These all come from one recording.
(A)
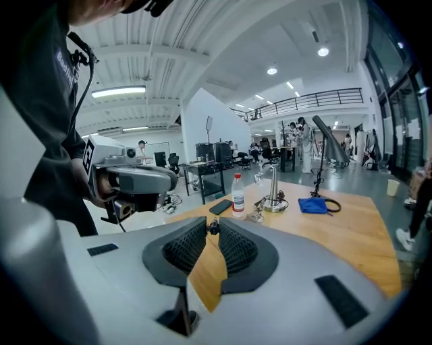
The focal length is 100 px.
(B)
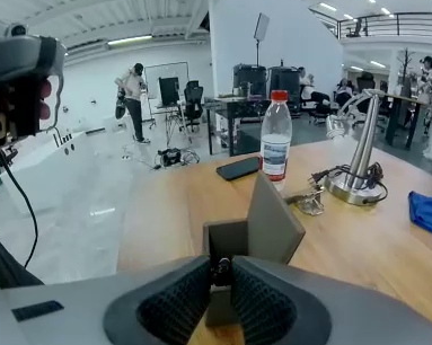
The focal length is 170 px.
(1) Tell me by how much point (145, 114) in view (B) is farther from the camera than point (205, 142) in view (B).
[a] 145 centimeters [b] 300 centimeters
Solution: [a] 145 centimeters
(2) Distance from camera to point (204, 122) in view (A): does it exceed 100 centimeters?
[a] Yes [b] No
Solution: [a] Yes
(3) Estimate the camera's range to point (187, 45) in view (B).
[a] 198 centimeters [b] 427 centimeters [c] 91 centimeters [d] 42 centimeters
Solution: [b] 427 centimeters
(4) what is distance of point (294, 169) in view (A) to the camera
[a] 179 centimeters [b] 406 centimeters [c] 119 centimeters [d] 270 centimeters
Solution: [d] 270 centimeters
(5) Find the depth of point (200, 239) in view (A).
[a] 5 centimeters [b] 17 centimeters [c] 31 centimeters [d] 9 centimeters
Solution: [d] 9 centimeters
